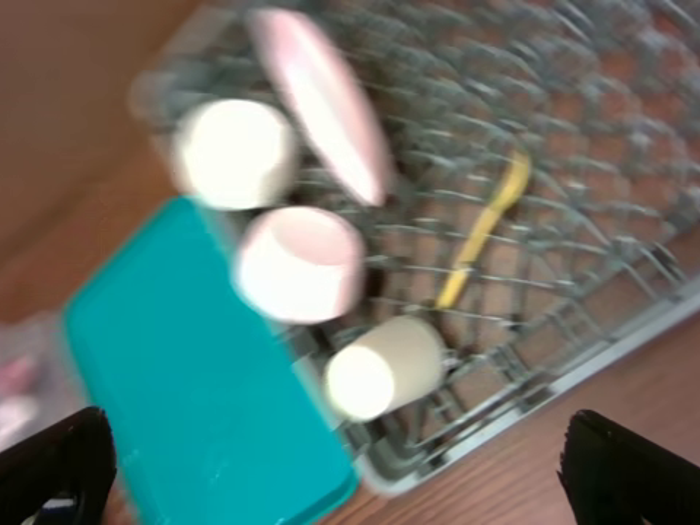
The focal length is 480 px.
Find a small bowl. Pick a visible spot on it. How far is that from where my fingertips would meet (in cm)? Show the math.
Where the fingertips would meet: at (336, 434), depth ≈ 9.5 cm
Small bowl: at (301, 253), depth ≈ 41.1 cm
Ahead = object depth − fingertip depth = 41.1 − 9.5 = 31.6 cm
Right of the fingertips ≈ -3.1 cm
Down from the fingertips ≈ -4.1 cm
Total distance = √(ahead² + right² + down²) = √(31.6² + (-3.1)² + (-4.1)²) = 32.0 cm
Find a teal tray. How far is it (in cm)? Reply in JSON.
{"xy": [232, 457], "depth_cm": 55.4}
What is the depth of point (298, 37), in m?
0.358
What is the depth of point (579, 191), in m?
0.426
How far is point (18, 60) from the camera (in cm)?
48.1
